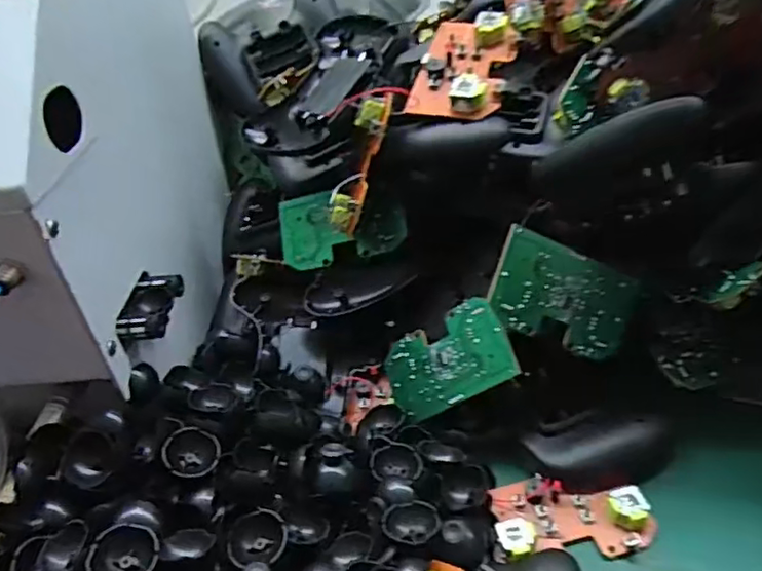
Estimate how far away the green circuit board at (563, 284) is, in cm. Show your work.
Edges: (495, 270), (629, 321)
Real size ≈ 8.3 cm
Apparent size = √((629 − 495)² + (321 − 270)²) = 143 px
Focal length ≈ 630 px
Depth = focal length × real size / apparent size = 630 × 8.3 / 143 = 36.6 cm
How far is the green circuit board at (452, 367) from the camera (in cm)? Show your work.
Edges: (390, 386), (506, 331)
Real size ≈ 8.0 cm
Apparent size = √((506 − 390)² + (386 − 331)²) = 128 px
Depth = focal length × real size / apparent size = 630 × 8.0 / 128 = 39.4 cm
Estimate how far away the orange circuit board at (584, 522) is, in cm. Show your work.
Edges: (490, 508), (657, 525)
Real size ≈ 9.3 cm
Apparent size = √((657 − 490)² + (525 − 508)²) = 168 px
Depth = focal length × real size / apparent size = 630 × 9.3 / 168 = 34.9 cm
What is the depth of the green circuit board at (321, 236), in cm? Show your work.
Edges: (280, 238), (403, 210)
Real size ≈ 9.0 cm
Apparent size = √((403 − 280)² + (238 − 210)²) = 126 px
Depth = focal length × real size / apparent size = 630 × 9.0 / 126 = 45.0 cm
